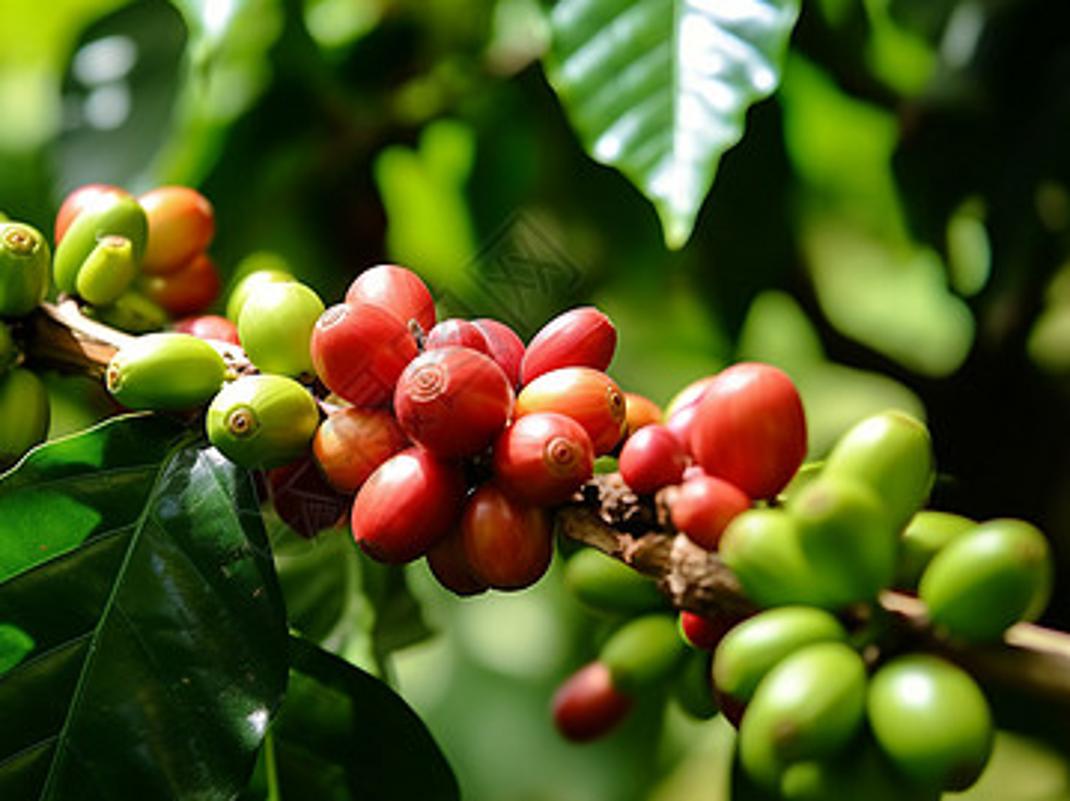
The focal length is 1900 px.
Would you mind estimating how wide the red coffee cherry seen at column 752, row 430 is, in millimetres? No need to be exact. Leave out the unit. 12
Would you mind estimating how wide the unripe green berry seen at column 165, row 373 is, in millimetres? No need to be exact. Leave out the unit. 9
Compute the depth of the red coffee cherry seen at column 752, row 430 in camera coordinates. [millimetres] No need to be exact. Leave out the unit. 201
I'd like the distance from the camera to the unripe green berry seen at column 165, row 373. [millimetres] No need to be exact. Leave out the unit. 226
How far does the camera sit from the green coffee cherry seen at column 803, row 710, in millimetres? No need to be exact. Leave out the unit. 182
